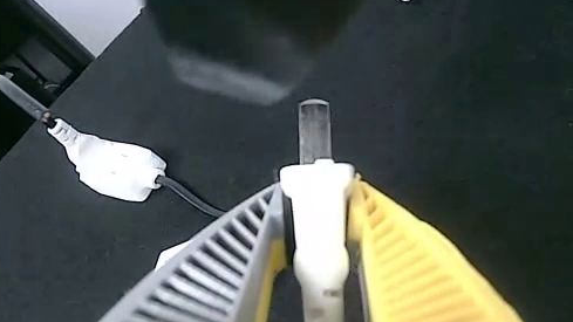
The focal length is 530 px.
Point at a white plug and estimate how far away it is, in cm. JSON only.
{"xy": [118, 170], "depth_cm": 31.4}
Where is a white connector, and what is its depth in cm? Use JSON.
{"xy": [316, 187], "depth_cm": 11.5}
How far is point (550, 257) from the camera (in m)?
0.191
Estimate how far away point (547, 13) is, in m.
0.264
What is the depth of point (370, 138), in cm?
26.5
